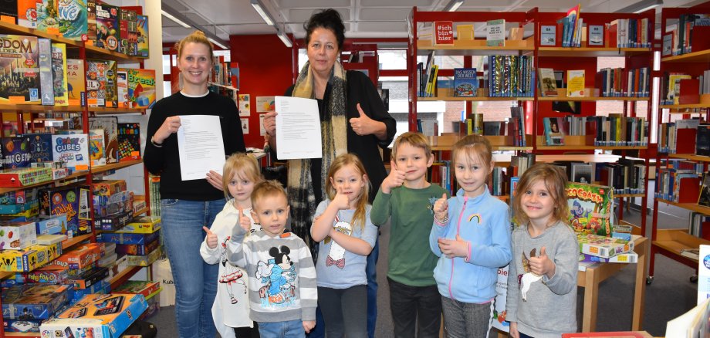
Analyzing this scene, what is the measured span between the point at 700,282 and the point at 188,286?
78.2 inches

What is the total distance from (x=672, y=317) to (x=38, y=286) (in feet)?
14.2

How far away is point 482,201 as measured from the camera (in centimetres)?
200

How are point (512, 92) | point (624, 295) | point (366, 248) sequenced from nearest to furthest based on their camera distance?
1. point (366, 248)
2. point (624, 295)
3. point (512, 92)

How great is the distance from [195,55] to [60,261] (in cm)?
168

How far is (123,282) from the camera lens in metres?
3.53

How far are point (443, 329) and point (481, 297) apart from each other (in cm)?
96

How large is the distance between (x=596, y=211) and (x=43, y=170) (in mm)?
3124

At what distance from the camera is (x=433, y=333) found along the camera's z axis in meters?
2.07

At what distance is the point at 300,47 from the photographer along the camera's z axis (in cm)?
1152

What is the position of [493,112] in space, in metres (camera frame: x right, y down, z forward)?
(3.80, -1.56, 12.77)

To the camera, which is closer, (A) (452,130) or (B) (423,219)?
(B) (423,219)

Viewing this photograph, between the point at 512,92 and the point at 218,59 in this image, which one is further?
the point at 218,59

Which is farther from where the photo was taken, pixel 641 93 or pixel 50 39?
pixel 641 93

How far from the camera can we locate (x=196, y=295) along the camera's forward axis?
2.23 meters

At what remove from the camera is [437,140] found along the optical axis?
4.86 metres

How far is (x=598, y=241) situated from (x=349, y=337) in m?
1.42

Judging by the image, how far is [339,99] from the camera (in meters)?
2.26

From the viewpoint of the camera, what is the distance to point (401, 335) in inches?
82.6

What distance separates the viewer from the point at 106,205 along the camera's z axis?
10.9 ft

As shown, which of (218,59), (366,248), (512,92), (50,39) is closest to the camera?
(366,248)

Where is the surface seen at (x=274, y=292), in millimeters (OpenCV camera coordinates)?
(-339, 517, 1951)

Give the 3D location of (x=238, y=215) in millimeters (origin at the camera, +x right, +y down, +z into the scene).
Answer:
(-525, 211, 2100)
